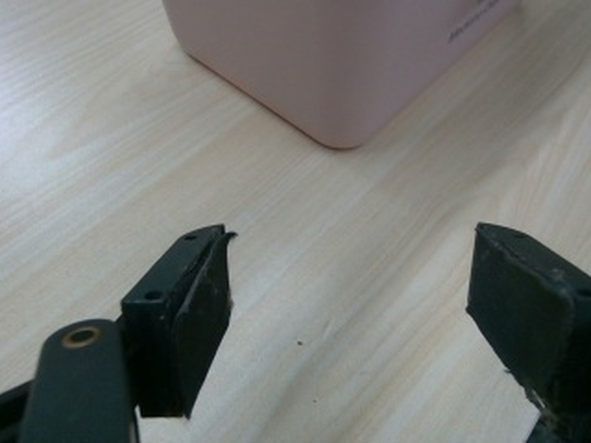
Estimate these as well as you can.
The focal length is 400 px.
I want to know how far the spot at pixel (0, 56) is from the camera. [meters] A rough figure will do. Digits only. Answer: 0.25
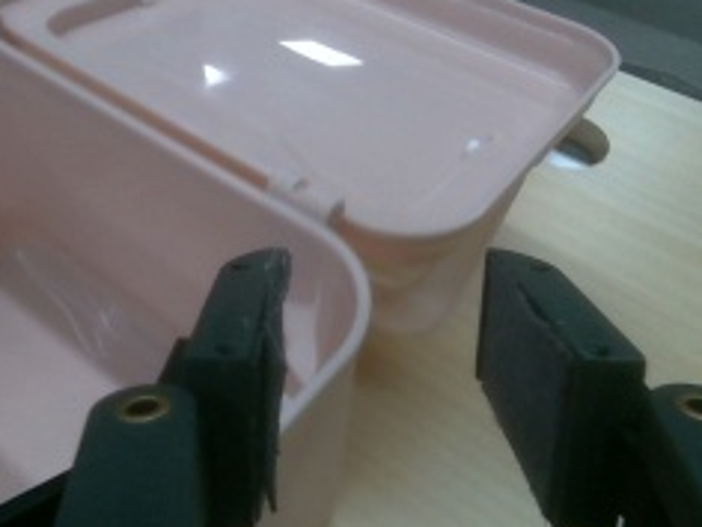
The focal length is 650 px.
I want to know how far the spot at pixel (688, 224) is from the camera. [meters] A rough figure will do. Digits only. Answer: 0.34
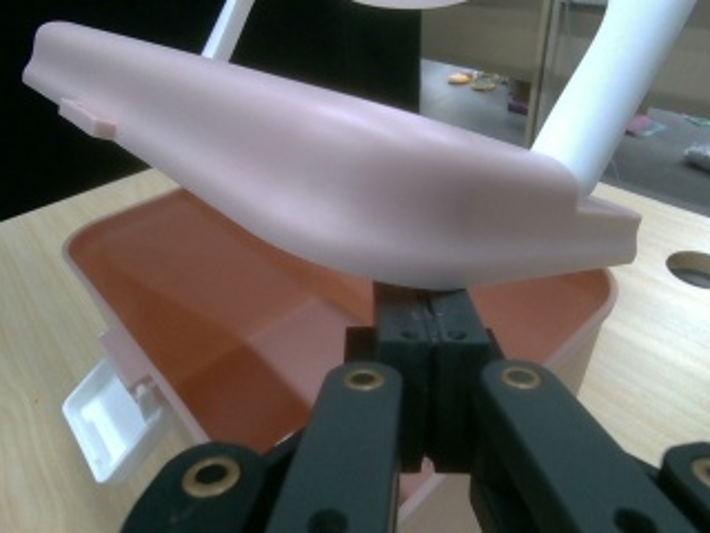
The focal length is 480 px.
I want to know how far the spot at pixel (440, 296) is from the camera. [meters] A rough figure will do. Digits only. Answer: 0.09
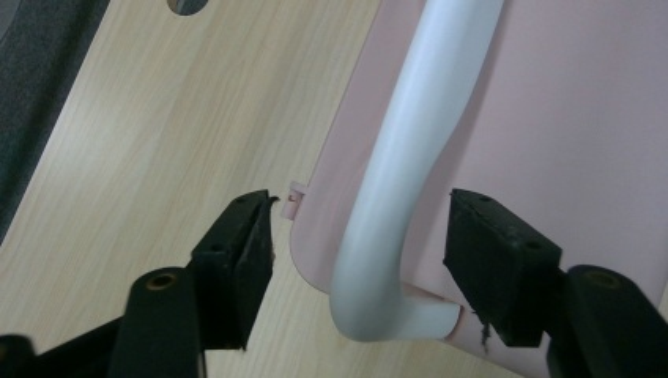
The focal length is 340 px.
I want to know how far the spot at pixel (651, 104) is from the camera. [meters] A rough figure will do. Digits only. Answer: 0.14
